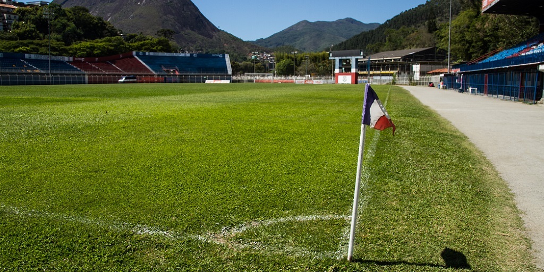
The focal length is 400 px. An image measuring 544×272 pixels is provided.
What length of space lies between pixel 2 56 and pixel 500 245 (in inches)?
2942

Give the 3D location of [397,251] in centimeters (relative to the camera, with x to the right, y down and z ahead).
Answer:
(102, 94, 326)

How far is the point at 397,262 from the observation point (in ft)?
10.1

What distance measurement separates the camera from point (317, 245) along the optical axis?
330cm

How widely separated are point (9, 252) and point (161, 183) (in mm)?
1928

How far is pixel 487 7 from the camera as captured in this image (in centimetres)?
3528

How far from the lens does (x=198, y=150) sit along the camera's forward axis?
22.4 feet

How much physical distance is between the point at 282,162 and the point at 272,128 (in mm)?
3685

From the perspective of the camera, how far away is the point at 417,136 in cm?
934

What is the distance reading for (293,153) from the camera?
671 centimetres

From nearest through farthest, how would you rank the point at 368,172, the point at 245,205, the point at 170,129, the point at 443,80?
the point at 245,205
the point at 368,172
the point at 170,129
the point at 443,80

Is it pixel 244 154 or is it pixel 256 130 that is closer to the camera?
pixel 244 154

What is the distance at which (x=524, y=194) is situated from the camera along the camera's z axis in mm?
5023

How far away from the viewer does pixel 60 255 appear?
3.04m

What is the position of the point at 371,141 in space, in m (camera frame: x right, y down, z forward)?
(2.03, 0.10, 8.15)

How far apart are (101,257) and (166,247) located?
19.0 inches

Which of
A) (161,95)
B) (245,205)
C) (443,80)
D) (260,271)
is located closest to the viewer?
(260,271)

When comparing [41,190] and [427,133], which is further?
[427,133]

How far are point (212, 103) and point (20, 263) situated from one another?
15094 mm

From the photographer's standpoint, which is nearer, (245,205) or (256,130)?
(245,205)

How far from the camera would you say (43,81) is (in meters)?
54.4

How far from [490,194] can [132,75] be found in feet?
257

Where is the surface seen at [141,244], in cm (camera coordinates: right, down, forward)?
(-107, 88, 325)
